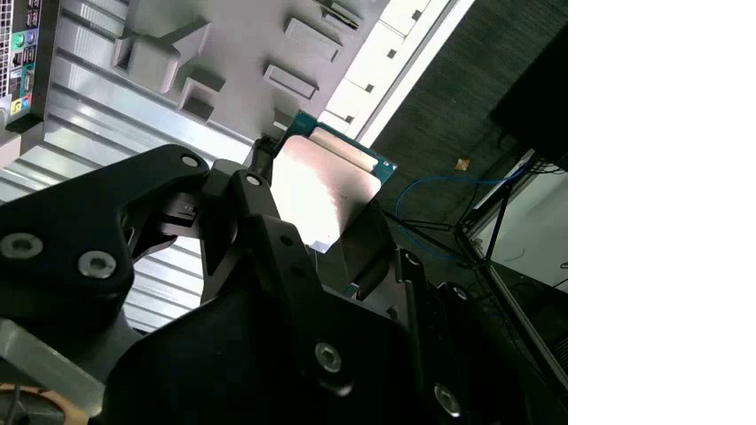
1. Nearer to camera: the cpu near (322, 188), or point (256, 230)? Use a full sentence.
Comparing how far the cpu near (322, 188) and point (256, 230) are from the camera, the nearer is point (256, 230).
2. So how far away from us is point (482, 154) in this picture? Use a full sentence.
Seen from the camera, point (482, 154) lies at a depth of 130.8 centimetres.
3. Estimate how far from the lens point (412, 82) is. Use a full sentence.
From the lens, point (412, 82) is about 37.1 centimetres away.
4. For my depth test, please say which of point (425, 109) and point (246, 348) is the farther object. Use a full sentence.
When point (425, 109) and point (246, 348) are compared by camera distance, the farther is point (425, 109).
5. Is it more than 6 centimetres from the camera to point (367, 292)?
yes
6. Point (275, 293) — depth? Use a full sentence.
The camera is separated from point (275, 293) by 7.5 centimetres.
